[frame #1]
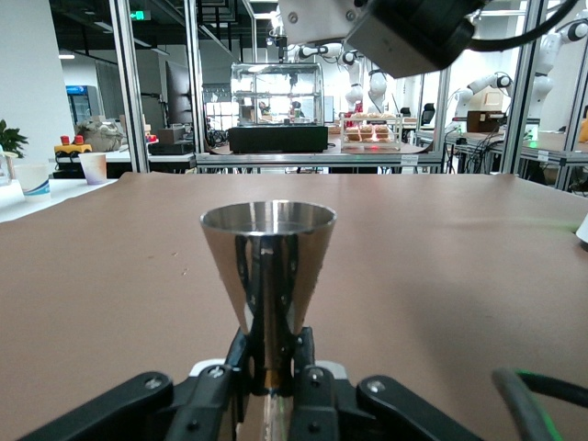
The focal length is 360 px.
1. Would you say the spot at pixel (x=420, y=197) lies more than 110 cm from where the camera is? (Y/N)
N.
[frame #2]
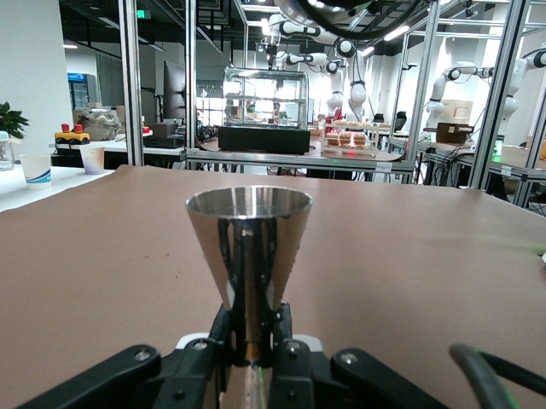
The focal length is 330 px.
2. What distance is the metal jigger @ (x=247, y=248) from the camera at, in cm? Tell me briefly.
The metal jigger @ (x=247, y=248) sits 11 cm from the camera.
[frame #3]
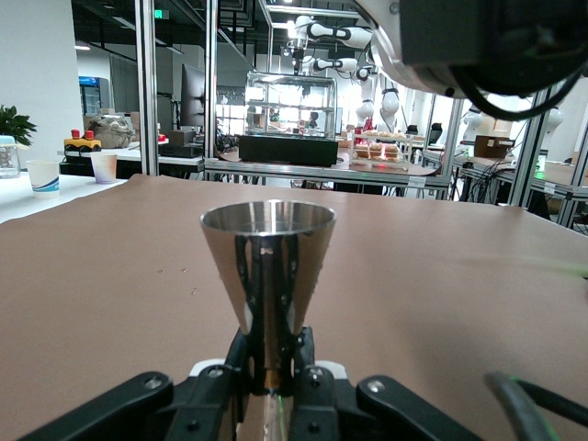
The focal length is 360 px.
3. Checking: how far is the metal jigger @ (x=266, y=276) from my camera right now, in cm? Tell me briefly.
The camera depth at the metal jigger @ (x=266, y=276) is 11 cm.
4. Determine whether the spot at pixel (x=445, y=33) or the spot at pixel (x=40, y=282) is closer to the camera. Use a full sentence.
In this photo, of the spot at pixel (x=445, y=33) and the spot at pixel (x=40, y=282), the one closer to the camera is the spot at pixel (x=445, y=33).
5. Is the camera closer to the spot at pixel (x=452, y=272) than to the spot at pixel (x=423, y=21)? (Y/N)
N.
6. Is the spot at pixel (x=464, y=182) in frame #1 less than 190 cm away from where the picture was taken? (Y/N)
Y.
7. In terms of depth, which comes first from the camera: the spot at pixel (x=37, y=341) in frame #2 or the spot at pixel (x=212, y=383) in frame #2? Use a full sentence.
Looking at the spot at pixel (x=37, y=341) in frame #2 and the spot at pixel (x=212, y=383) in frame #2, the camera sits closer to the spot at pixel (x=212, y=383) in frame #2.
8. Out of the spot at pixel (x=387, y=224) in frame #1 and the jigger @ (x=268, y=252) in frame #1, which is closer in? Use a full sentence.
Between the spot at pixel (x=387, y=224) in frame #1 and the jigger @ (x=268, y=252) in frame #1, the one closer to the camera is the jigger @ (x=268, y=252) in frame #1.
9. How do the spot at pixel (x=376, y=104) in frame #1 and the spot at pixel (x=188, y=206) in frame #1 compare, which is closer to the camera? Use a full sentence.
Of the spot at pixel (x=376, y=104) in frame #1 and the spot at pixel (x=188, y=206) in frame #1, the one in front from the camera's view is the spot at pixel (x=188, y=206) in frame #1.
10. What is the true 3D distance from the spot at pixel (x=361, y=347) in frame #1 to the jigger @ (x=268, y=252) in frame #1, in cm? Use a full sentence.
The Euclidean distance from the spot at pixel (x=361, y=347) in frame #1 to the jigger @ (x=268, y=252) in frame #1 measures 23 cm.
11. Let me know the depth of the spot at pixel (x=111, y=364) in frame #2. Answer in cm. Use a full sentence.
The spot at pixel (x=111, y=364) in frame #2 lies at roughly 10 cm from the camera.
